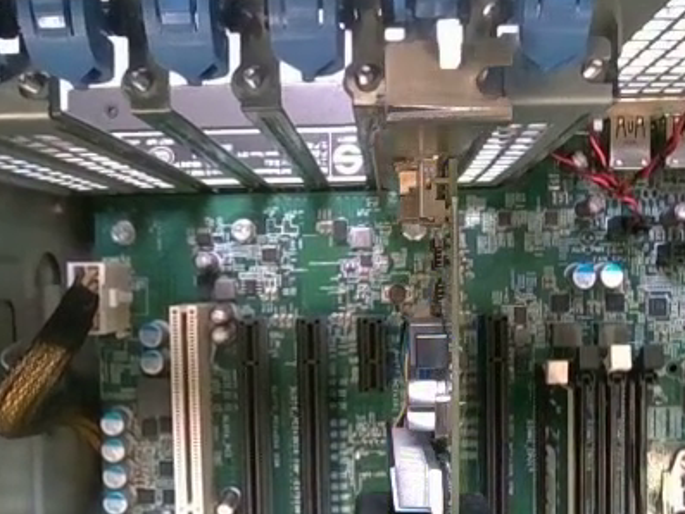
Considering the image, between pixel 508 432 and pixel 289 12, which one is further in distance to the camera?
pixel 508 432

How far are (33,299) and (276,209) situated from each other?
8.1 cm

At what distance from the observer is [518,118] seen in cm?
13.2

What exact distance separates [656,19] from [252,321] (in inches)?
5.68

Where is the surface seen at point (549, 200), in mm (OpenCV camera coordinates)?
(69, -19, 227)

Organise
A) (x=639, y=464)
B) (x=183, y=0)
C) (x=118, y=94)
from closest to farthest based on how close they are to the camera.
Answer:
(x=183, y=0)
(x=118, y=94)
(x=639, y=464)

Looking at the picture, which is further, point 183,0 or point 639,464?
point 639,464

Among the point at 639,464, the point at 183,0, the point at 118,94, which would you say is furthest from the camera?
the point at 639,464

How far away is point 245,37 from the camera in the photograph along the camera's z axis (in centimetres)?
12.0

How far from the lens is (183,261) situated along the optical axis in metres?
0.234

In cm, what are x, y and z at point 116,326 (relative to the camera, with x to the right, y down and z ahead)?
(-7.3, 2.3, 22.4)

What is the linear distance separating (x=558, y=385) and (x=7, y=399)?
164 millimetres

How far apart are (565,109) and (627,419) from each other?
5.42 inches

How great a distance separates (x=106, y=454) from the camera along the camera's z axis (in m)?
0.225

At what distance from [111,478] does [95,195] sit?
3.73 inches

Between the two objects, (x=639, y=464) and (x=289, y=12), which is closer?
(x=289, y=12)

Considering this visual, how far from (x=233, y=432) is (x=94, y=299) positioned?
6.8 cm

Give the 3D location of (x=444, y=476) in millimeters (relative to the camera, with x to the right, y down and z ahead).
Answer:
(23, 50, 150)

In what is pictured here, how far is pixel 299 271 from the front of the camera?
0.232 metres

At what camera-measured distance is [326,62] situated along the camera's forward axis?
11.6cm

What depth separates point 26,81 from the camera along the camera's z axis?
4.95 inches

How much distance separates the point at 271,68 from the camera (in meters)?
0.122

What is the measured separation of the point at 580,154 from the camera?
21.6 centimetres
